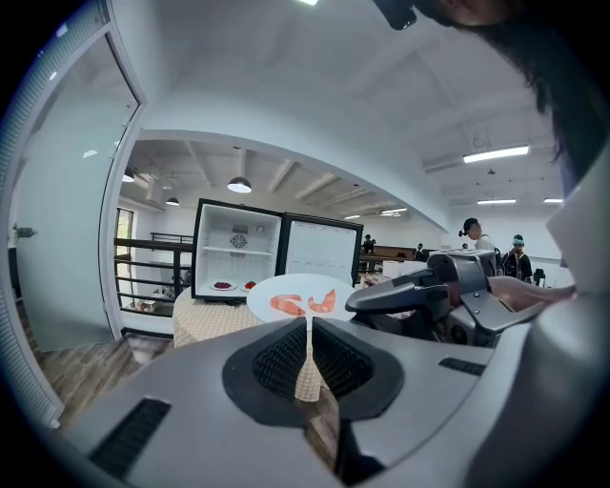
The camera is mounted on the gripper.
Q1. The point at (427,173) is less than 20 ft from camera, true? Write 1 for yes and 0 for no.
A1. 1

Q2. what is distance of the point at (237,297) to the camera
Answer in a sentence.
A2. Looking through the camera, the point at (237,297) is about 2.1 ft away.

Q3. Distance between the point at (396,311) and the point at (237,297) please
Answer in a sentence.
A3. The 3D distance between the point at (396,311) and the point at (237,297) comes to 2.3 ft.

